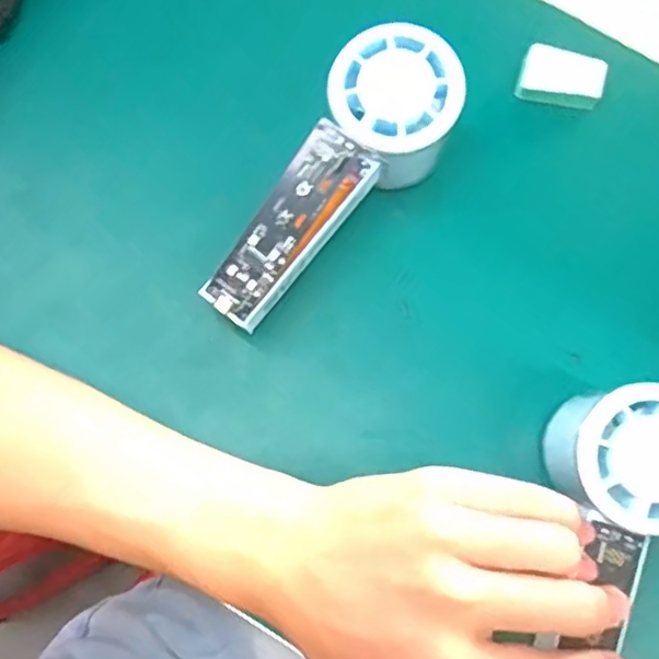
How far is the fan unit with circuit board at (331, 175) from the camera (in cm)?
32.2
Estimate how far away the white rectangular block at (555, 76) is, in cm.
36.3
